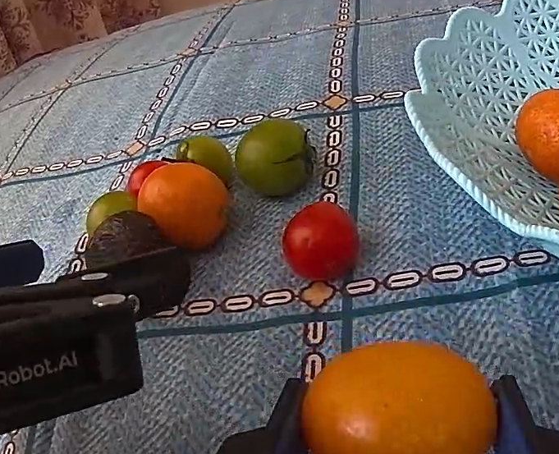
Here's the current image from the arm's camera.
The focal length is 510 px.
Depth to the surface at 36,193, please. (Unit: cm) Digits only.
30.3
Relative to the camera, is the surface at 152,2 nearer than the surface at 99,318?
No.
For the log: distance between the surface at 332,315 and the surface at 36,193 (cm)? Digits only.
22.7
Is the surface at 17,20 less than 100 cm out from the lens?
Yes.
